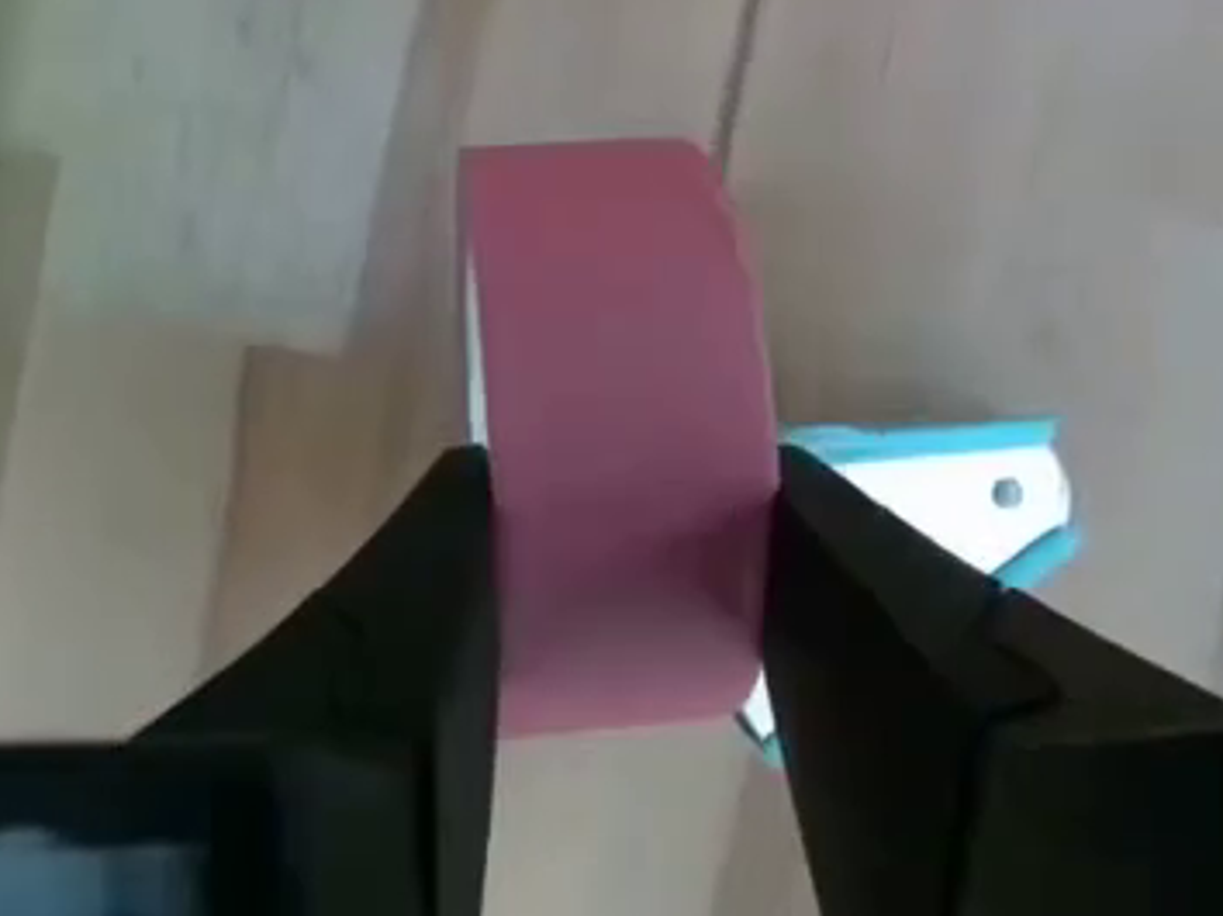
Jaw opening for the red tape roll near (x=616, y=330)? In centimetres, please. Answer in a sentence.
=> The red tape roll near (x=616, y=330) is approximately 2.4 centimetres in width.
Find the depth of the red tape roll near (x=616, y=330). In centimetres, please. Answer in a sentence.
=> The z-distance from the camera to the red tape roll near (x=616, y=330) is 9.8 centimetres.
